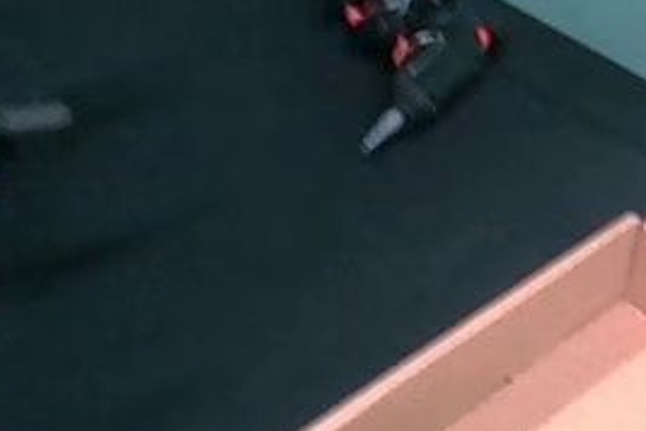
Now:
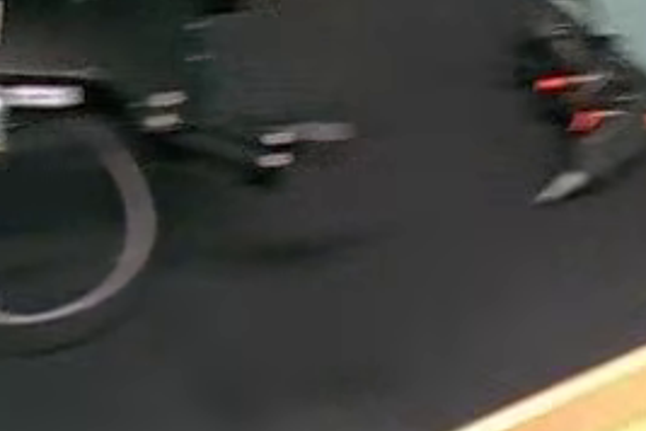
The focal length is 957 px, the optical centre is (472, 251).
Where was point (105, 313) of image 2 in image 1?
out of view
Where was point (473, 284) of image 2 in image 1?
[285, 264]
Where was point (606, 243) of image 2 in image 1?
[438, 187]
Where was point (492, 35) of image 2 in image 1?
out of view
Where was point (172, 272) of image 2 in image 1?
out of view
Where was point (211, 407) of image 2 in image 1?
out of view
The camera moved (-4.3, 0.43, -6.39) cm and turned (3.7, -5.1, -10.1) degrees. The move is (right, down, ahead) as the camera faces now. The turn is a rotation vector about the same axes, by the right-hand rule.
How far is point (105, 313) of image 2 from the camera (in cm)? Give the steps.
Same point in image 1: out of view, so can't triangulate
Estimated depth: about 40.5 cm
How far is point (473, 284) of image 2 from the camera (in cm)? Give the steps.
Same point in image 1: (285, 264)
Lens distortion: small
Corrected for the turn = (285, 264) rotated by (-3.7, 5.1, 10.1) degrees = (367, 300)
Parallax in x = 367 - 473 = -106 px
Pixels from centre = 367 - 472 = -105 px
Depth = (focal length * move right - pixels from centre * move ahead) / parallax = (957 * (-4.3) - (-105) * (-6.39)) / (-106) = (-4115.1 - 670.95) / (-106) = -4786.05 / (-106) = 45.2 cm
